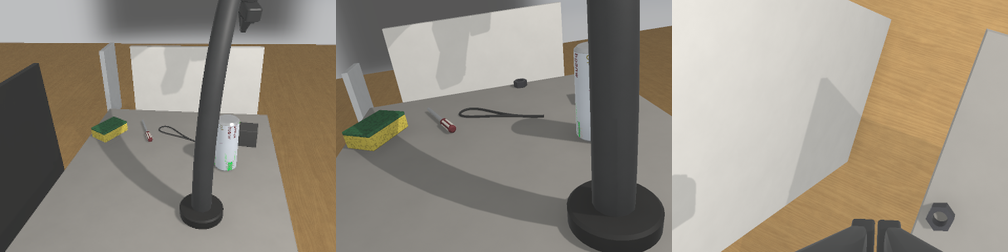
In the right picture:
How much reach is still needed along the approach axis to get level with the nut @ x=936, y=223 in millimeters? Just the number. 253
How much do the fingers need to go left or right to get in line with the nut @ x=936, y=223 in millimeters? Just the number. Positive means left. -60
